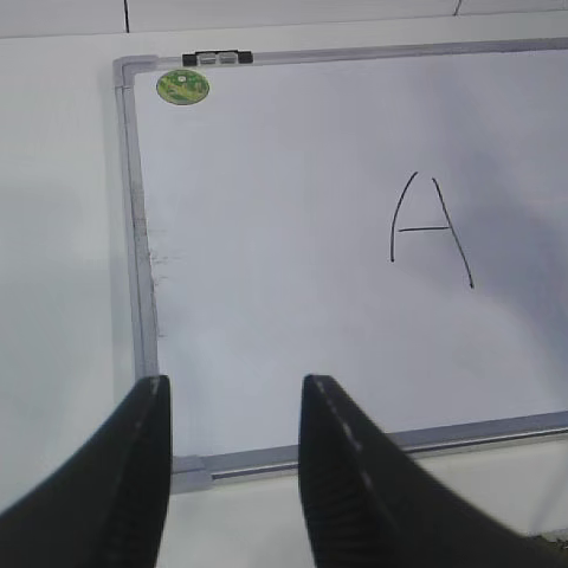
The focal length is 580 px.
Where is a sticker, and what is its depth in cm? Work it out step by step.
Location: (181, 85)
Edge pixels: (156, 87), (208, 87)
Size in pixels = 208 - 156 = 52 px
Real size ~ 5.0 cm
Distance = focal length * real size / size in pixels = 580 * 5.0 / 52 = 55.8 cm
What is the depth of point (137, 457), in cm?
8.6
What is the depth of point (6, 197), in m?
0.492
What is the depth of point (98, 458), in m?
0.085
